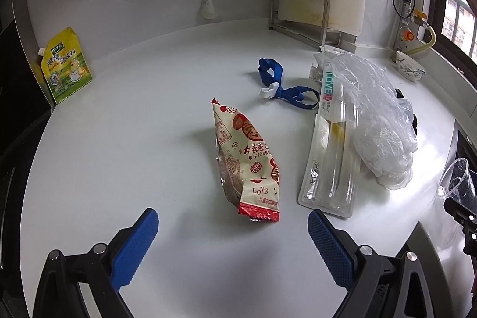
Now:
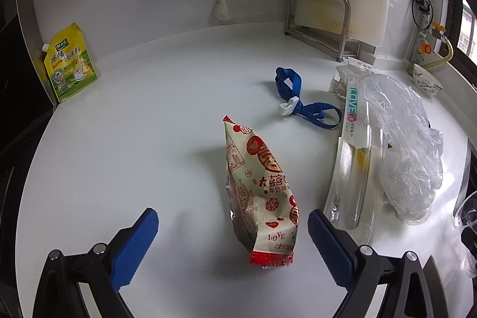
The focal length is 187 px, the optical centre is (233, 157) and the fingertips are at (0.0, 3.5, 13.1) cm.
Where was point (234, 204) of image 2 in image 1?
[224, 172]
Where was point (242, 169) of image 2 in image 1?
[230, 142]
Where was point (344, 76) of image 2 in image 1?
[321, 62]
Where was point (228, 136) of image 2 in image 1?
[216, 116]
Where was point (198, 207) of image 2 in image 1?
[192, 181]
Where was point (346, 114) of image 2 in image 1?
[322, 94]
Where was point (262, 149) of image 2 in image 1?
[246, 123]
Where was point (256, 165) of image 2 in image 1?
[241, 137]
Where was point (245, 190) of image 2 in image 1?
[233, 160]
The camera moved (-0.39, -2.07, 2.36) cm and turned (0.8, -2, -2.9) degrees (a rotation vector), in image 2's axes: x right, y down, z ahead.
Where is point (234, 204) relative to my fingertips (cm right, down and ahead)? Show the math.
Match in image 1: (224, 172)
Lens distortion: small
Corrected for the turn = (224, 172) rotated by (-0.8, 2, 2.9) degrees = (230, 174)
Disparity in y = 174 - 204 = -30 px
Pixels from centre = 174 - 157 = 17 px
Depth = (focal length * move down - pixels from centre * move ahead) / disparity = (187 * (-2.07) - 17 * 2.36) / (-30) = (-387.09 - 40.12) / (-30) = -427.21 / (-30) = 14.2 cm
Right of the camera = (x - centre x) * depth / focal length = (234 - 233) * 14.2 / 187 = 0.1 cm
Down from the camera = (y - centre y) * depth / focal length = (204 - 157) * 14.2 / 187 = 3.6 cm
Offset = (right, down, depth) - fingertips = (0.1, 3.6, 14.2) - (0.0, 3.5, 13.1) = (0.1, 0.1, 1.1) cm
Would closing now pinch that exact spot? maybe
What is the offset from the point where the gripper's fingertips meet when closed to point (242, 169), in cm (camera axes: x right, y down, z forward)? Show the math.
Match in image 1: (230, 142)
Lens distortion: small
Corrected for the turn = (230, 142) rotated by (-0.8, 2, 2.9) degrees = (237, 145)
Disparity in y = 145 - 169 = -24 px
Pixels from centre = 145 - 157 = -12 px
Depth = (focal length * move down - pixels from centre * move ahead) / disparity = (187 * (-2.07) - (-12) * 2.36) / (-24) = (-387.09 - (-28.32)) / (-24) = -358.77 / (-24) = 14.9 cm
Right of the camera = (x - centre x) * depth / focal length = (242 - 233) * 14.9 / 187 = 0.7 cm
Down from the camera = (y - centre y) * depth / focal length = (169 - 157) * 14.9 / 187 = 1.0 cm
Offset = (right, down, depth) - fingertips = (0.7, 1.0, 14.9) - (0.0, 3.5, 13.1) = (0.7, -2.5, 1.8) cm
Would closing now pinch that exact spot? no
